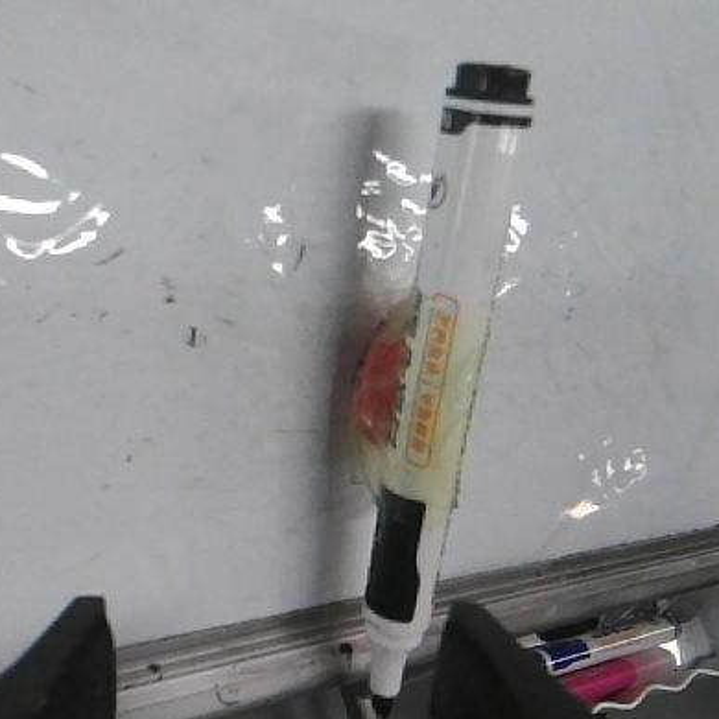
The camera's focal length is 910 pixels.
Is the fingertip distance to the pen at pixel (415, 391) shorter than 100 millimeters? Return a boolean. true
